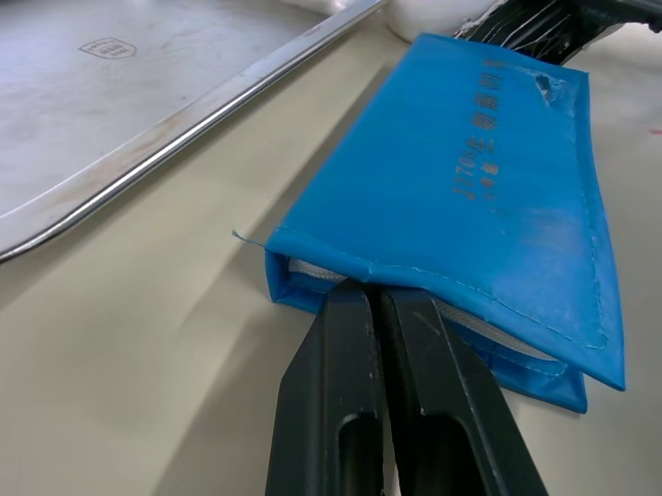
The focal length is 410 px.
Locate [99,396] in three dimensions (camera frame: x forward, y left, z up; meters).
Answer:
(0.084, 0.049, -0.031)

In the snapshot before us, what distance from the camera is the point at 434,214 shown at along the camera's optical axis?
4.06 inches

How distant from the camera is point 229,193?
13.1 cm

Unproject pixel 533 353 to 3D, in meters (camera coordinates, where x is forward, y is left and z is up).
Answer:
(0.090, -0.045, -0.024)

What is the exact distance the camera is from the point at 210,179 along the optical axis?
135 mm

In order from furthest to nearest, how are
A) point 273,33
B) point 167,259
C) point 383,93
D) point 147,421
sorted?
point 273,33
point 383,93
point 167,259
point 147,421

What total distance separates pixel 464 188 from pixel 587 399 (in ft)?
0.20

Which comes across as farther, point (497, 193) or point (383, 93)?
point (383, 93)

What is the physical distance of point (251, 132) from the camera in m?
0.16

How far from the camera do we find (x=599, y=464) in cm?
9.0

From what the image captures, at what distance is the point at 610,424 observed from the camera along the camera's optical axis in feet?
0.32

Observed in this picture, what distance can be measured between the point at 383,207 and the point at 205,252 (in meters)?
0.05

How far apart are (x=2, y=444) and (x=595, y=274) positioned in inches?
5.20

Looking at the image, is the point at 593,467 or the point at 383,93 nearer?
the point at 593,467

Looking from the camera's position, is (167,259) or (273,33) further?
(273,33)

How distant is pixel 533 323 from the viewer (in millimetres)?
85

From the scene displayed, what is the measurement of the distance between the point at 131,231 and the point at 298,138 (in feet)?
0.23

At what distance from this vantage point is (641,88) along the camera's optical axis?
0.810 feet

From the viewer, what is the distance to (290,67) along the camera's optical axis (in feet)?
0.51

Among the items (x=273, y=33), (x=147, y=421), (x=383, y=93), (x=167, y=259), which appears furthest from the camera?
(x=273, y=33)

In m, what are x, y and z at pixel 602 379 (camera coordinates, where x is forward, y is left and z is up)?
(0.081, -0.054, -0.026)

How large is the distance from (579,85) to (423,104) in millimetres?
80

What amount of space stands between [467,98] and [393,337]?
0.11m
